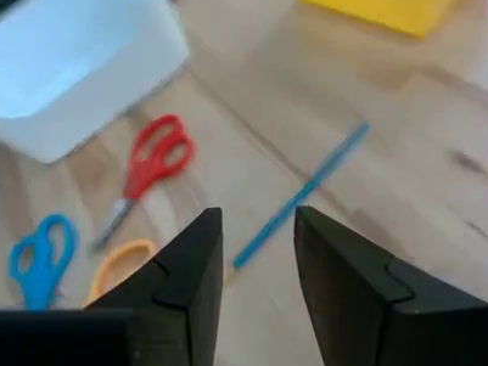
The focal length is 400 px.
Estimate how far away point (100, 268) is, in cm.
27.7
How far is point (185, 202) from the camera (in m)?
0.287
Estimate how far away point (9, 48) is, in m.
0.392
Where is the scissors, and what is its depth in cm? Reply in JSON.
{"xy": [39, 279], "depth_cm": 29.1}
